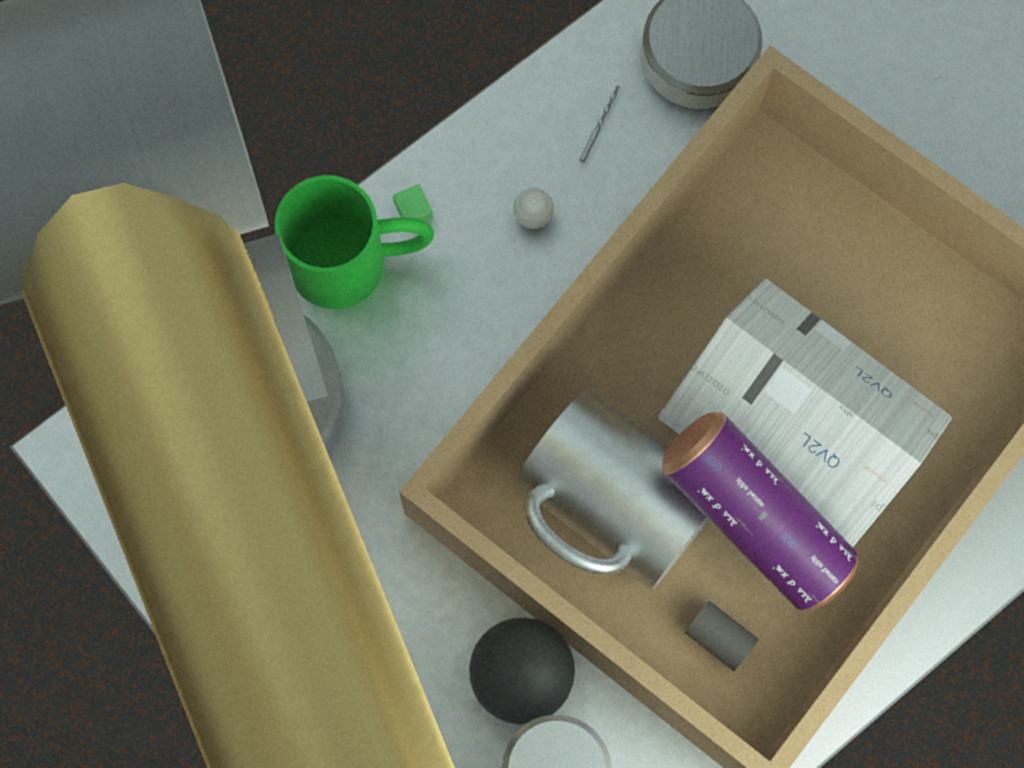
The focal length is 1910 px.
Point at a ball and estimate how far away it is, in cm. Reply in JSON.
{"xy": [521, 670], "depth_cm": 120.1}
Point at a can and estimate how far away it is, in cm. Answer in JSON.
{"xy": [699, 49], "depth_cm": 134.9}
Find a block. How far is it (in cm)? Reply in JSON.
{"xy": [413, 203], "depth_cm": 133.9}
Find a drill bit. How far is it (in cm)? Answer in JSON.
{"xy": [598, 126], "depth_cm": 136.6}
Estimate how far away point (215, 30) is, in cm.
217.6
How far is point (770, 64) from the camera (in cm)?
130.3
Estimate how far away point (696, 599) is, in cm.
128.0
